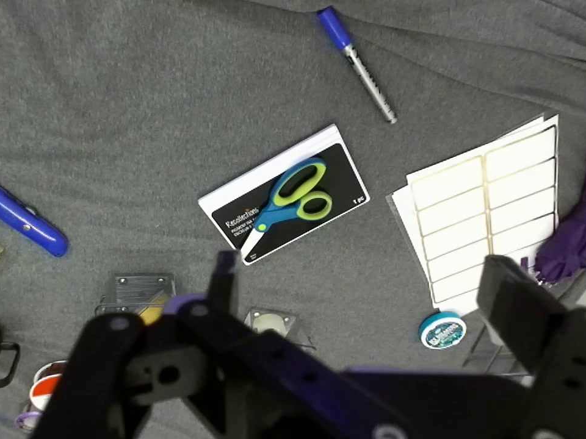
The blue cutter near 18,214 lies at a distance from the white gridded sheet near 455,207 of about 587 millimeters.
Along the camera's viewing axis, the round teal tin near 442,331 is 791 millimeters out.
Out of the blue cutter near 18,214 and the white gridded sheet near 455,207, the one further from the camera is the white gridded sheet.
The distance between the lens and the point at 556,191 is 685 millimeters.
